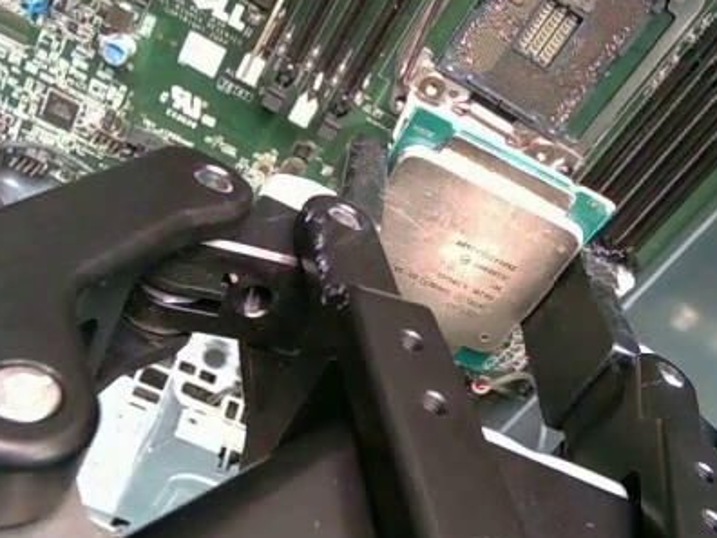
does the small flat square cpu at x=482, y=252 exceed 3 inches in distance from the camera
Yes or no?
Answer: Yes
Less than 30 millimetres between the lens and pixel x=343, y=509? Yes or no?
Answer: No
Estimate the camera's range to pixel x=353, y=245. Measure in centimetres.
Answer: Roughly 11 centimetres
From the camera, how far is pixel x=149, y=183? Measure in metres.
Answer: Roughly 0.10 metres
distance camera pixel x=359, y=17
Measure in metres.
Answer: Roughly 0.23 metres
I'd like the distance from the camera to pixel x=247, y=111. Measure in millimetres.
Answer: Roughly 259 millimetres
